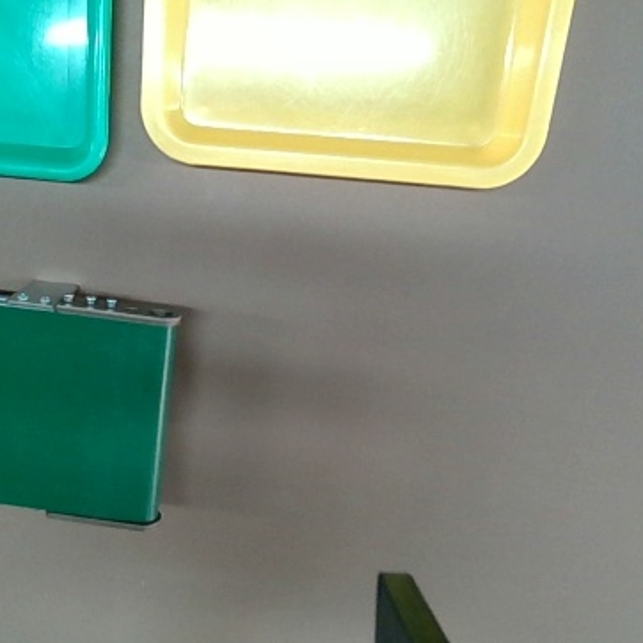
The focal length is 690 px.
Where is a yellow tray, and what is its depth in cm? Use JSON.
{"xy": [361, 43], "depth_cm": 45.5}
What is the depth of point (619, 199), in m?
0.472
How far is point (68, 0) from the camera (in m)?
0.459
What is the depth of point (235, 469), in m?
0.551
